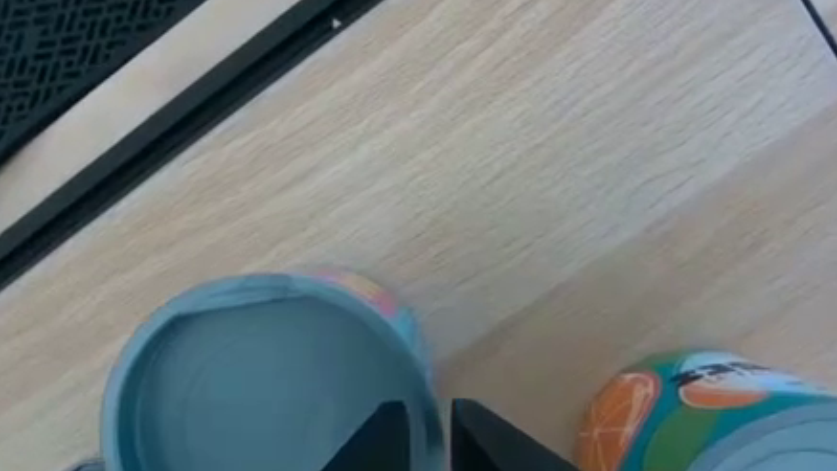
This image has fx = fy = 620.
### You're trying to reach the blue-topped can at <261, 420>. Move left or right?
left

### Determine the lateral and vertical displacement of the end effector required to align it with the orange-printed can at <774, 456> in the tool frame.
6.4 cm to the right, 0.6 cm down

